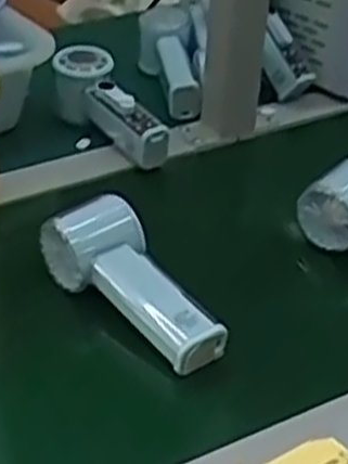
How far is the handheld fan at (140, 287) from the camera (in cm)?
58.5
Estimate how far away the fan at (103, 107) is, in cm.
78.8
